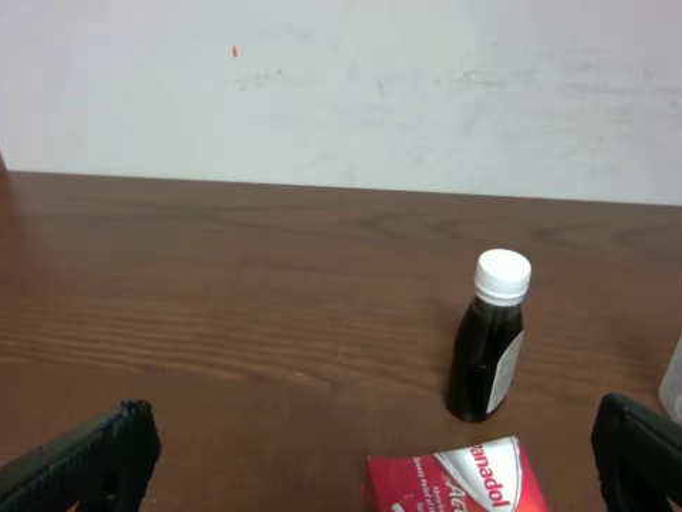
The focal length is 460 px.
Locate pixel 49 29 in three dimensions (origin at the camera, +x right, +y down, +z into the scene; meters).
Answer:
(-0.346, -0.269, 0.562)

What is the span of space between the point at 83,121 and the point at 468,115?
1.626ft

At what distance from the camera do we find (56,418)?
0.306 meters

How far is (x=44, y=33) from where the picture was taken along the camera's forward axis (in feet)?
1.853

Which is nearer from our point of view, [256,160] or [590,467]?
[590,467]

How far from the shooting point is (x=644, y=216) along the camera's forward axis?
54.4cm

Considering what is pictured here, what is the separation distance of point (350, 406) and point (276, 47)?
41.0 centimetres

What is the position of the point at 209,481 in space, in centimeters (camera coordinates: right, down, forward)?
(-7.5, 12.9, 26.7)

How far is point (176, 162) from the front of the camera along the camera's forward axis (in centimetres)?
63.1

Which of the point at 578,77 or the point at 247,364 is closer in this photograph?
the point at 247,364

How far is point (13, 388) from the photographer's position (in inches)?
12.94

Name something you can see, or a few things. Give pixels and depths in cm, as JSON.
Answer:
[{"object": "red box", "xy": [458, 481], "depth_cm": 22.5}, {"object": "white cap", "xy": [503, 276], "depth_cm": 24.9}]

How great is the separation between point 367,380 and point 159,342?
0.549 feet

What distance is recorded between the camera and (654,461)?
2.87 inches

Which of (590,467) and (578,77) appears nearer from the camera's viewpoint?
(590,467)

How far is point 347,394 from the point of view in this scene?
0.320 m

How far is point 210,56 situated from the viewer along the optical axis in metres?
0.546

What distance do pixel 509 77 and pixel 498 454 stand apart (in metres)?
0.420
